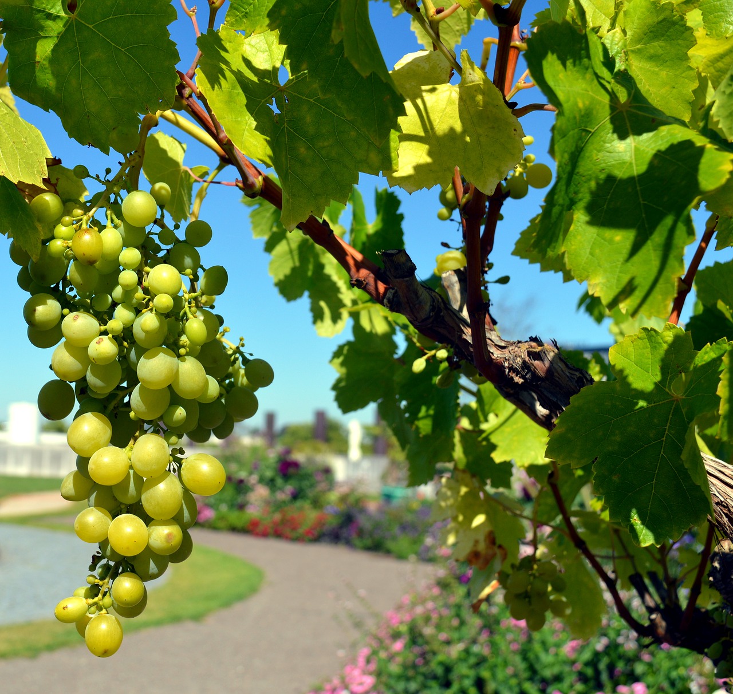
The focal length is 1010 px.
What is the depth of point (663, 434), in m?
0.437
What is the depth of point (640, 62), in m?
0.433
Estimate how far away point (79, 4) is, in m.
0.408
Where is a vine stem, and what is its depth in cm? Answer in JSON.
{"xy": [593, 558], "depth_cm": 57.5}
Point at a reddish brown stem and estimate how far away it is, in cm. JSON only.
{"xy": [475, 278], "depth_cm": 43.8}
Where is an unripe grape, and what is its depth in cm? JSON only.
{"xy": [89, 433], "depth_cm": 41.7}
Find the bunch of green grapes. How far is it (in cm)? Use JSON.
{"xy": [131, 384], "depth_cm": 44.5}
